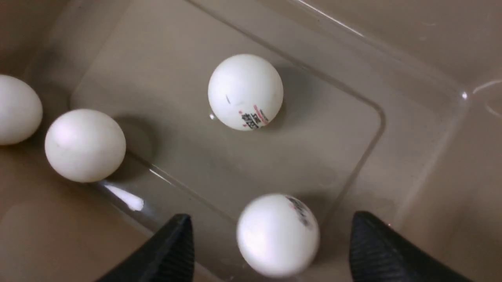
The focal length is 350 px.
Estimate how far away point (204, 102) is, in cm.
20.8
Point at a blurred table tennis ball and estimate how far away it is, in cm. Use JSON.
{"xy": [277, 235], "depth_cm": 15.5}
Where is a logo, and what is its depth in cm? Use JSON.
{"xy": [251, 120], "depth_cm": 18.1}
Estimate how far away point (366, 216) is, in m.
0.110
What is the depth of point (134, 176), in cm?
20.7
